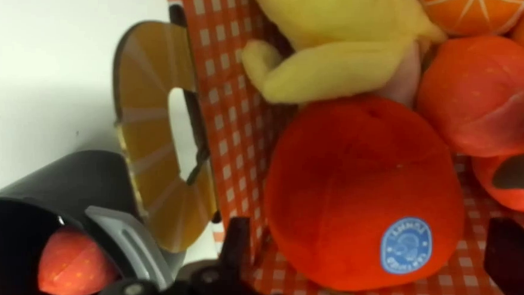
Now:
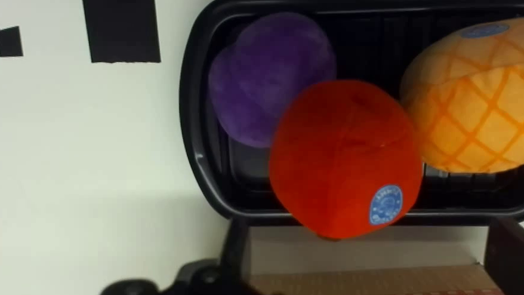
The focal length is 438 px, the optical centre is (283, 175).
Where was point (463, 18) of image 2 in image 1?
out of view
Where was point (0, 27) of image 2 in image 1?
out of view
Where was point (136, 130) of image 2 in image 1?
out of view
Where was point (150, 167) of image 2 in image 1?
out of view
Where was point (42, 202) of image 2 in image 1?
out of view
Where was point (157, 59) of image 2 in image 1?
out of view
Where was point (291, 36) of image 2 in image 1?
out of view
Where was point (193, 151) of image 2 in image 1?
out of view
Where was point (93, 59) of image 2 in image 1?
out of view
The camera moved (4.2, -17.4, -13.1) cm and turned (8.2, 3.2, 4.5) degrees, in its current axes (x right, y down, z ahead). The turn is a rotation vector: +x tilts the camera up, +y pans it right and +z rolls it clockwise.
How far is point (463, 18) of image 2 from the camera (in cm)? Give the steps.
Same point in image 1: out of view, so can't triangulate
Depth by eye ≈ 27.2 cm
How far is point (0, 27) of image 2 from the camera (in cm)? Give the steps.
Same point in image 1: out of view, so can't triangulate
Depth by eye ≈ 31.1 cm
